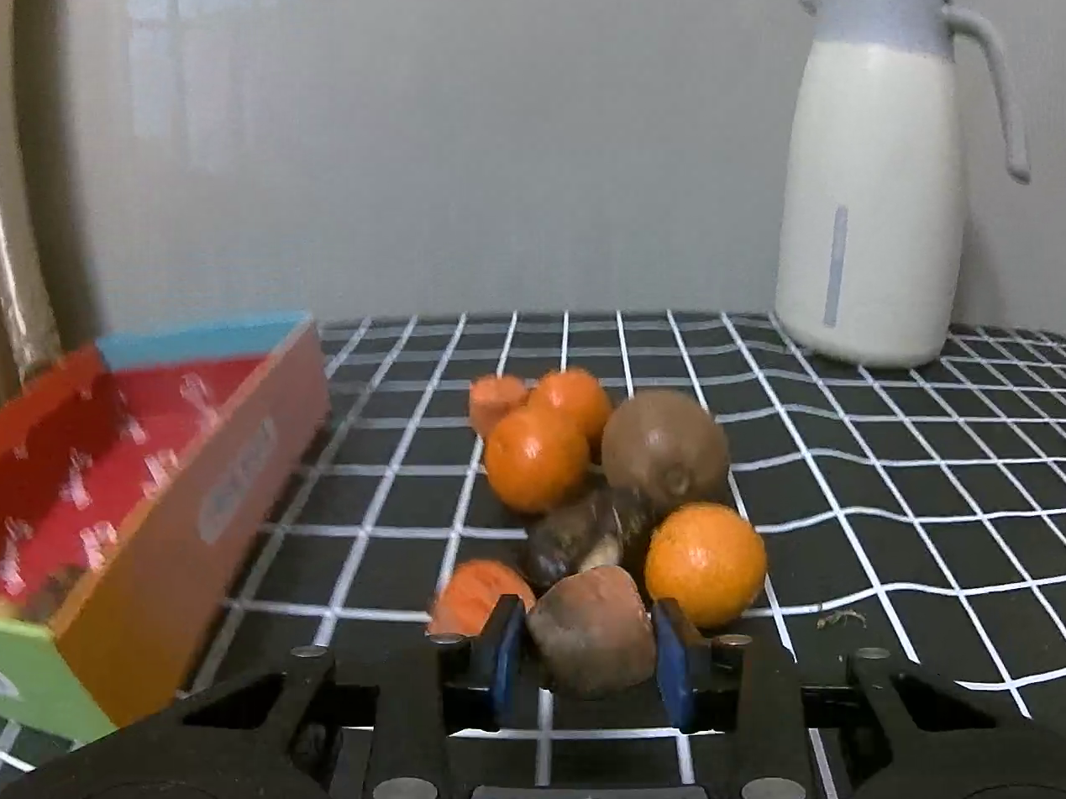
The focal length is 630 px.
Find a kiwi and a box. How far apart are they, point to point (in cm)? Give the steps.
Kiwi: at (663, 444), depth ≈ 23.5 cm
Box: at (117, 492), depth ≈ 26.2 cm
Offset in the image plane ≈ 27.9 cm
Depth offset = 26.2 - 23.5 = 2.7 cm
Total distance = sqrt(offset in the image plane^2 + depth offset^2) = sqrt(27.9^2 + 2.7^2) = 28.0 cm
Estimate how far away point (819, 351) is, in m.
0.401
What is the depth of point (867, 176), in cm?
32.8
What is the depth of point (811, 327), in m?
0.395
